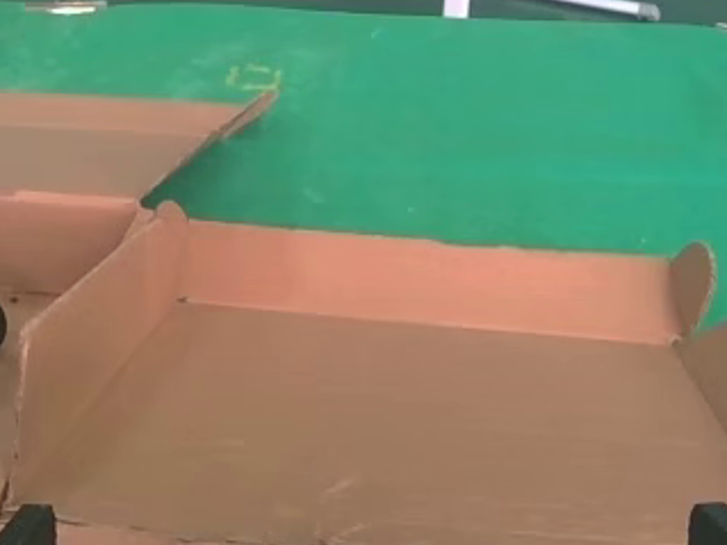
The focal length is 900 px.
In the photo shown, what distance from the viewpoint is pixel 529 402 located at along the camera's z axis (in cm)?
36.0

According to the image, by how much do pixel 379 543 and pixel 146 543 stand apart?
0.07 m

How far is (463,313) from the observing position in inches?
16.41

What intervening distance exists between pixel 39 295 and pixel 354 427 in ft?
0.59

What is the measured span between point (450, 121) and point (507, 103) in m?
0.06

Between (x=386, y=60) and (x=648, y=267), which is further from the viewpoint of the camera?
(x=386, y=60)

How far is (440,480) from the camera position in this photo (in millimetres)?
311

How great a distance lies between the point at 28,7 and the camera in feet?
2.46

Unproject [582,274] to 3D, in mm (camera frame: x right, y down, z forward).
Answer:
(100, 0, 417)

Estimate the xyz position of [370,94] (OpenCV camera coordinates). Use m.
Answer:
(0.005, -0.128, 0.634)

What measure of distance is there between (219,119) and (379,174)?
116 mm

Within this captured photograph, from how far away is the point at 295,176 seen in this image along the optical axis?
1.760 ft

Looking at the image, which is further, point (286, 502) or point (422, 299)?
point (422, 299)

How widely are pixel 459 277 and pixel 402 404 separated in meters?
0.09

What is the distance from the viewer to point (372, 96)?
2.081 ft

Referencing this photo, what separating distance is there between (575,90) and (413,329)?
0.32 metres

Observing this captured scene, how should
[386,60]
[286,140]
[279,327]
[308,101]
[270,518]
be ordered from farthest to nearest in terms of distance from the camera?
1. [386,60]
2. [308,101]
3. [286,140]
4. [279,327]
5. [270,518]

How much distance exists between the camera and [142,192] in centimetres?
41.0

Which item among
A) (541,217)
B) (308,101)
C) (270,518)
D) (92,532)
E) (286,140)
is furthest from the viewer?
(308,101)

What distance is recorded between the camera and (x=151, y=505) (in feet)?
0.92

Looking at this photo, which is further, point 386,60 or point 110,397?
point 386,60

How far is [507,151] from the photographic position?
1.880 feet

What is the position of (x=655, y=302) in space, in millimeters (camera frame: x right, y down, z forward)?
(133, 13, 418)
